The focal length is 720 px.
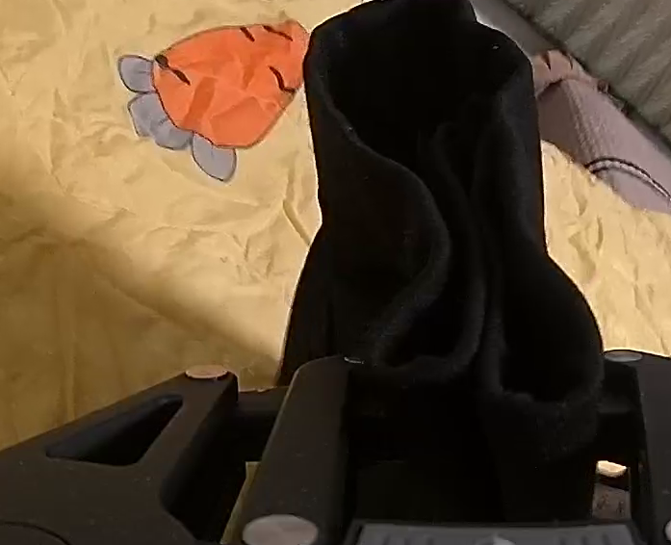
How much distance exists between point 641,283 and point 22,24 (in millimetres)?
623

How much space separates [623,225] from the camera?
2.611 ft

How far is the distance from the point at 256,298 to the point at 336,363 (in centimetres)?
27.0

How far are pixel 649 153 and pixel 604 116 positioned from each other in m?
0.132

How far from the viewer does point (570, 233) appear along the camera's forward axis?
0.666 metres

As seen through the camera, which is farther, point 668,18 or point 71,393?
point 668,18

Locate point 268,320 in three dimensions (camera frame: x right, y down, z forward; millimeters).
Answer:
(-35, 25, 369)

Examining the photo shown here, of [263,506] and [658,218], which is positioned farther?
[658,218]

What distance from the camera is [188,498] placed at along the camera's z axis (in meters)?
0.080

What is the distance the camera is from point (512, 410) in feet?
0.310

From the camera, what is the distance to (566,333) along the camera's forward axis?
10.1cm

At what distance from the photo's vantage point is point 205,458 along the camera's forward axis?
0.086 m

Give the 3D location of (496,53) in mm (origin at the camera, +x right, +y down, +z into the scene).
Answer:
(29, -39, 124)

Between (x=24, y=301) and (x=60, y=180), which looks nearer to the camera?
(x=24, y=301)

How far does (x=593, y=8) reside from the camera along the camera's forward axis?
1250 mm

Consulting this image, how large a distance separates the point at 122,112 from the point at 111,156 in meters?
0.037

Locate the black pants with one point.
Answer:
(439, 241)

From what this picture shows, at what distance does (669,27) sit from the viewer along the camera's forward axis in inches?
49.17
